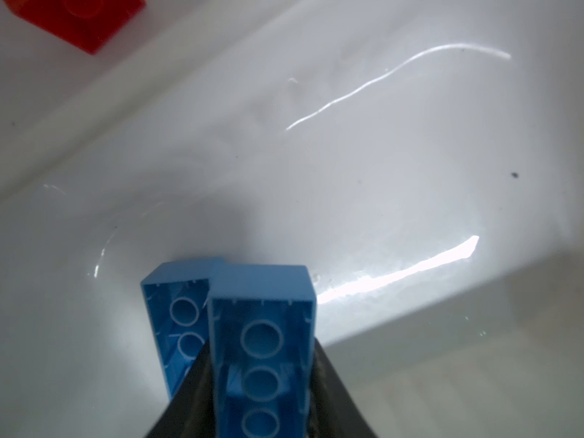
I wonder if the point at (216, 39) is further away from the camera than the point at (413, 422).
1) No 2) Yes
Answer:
1
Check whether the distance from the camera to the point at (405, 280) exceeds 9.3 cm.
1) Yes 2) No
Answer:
1
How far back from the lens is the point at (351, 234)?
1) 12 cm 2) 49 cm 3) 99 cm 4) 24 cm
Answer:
1
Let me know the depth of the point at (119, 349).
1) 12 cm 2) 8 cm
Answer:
1
